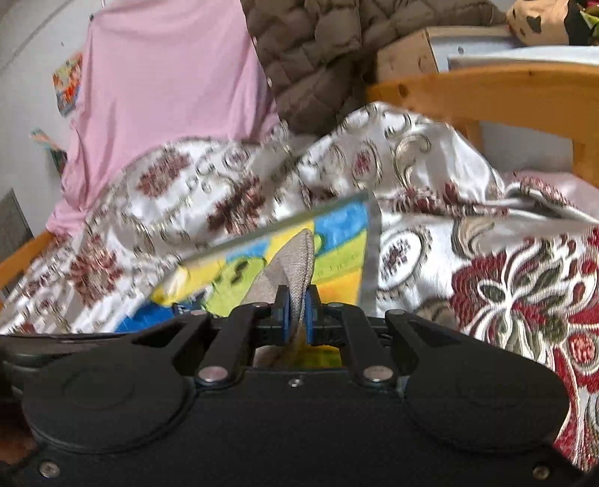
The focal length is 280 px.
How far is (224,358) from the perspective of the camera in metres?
0.062

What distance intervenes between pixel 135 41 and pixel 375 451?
1265mm

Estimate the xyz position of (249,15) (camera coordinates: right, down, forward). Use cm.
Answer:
(-14.4, -60.4, 58.9)

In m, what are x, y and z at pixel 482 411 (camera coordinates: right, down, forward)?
(0.036, 0.035, 0.038)

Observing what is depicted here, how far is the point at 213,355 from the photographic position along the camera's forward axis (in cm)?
6.4

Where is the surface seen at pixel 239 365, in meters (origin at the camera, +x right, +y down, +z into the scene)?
(-0.015, 0.032, 0.061)

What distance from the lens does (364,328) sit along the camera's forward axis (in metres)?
0.081

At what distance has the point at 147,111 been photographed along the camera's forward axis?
846 mm

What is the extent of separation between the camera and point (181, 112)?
87.3cm

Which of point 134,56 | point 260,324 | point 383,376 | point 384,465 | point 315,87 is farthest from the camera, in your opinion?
point 134,56

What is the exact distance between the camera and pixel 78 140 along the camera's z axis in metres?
0.732

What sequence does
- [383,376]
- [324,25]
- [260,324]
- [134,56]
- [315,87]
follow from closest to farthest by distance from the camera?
[383,376] → [260,324] → [324,25] → [315,87] → [134,56]

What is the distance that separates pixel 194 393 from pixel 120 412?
0.018 meters

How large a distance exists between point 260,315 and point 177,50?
1097 mm

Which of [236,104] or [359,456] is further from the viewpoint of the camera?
[236,104]

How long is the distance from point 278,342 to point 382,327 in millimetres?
37

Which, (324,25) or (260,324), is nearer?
(260,324)

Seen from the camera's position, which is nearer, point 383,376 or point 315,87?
point 383,376

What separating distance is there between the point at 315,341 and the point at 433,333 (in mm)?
42

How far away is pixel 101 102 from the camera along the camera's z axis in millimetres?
796

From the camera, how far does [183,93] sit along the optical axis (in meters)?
0.853

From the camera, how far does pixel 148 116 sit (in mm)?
852

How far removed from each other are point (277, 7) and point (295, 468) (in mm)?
774
